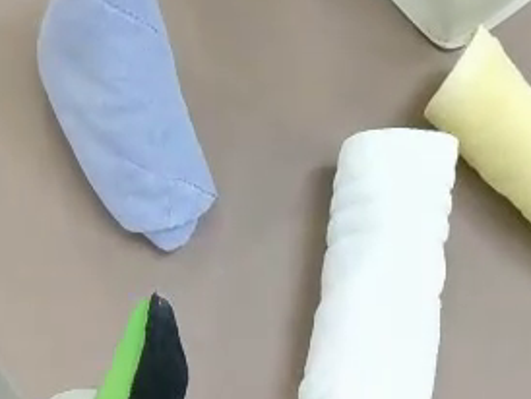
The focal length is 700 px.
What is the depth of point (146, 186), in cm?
45.1
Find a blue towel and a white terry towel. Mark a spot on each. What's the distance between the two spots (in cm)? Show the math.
Blue towel: pixel (101, 51), depth ≈ 41.4 cm
White terry towel: pixel (365, 392), depth ≈ 40.5 cm
Gap across the image ≈ 26.3 cm
Depth gap = 41.4 - 40.5 = 0.9 cm
Total distance = √(gap across the image² + depth gap²) = √(26.3² + 0.9²) = 26.3 cm
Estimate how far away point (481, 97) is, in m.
0.517
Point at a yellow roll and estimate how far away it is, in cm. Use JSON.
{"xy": [516, 140], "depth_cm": 51.2}
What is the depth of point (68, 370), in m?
0.430
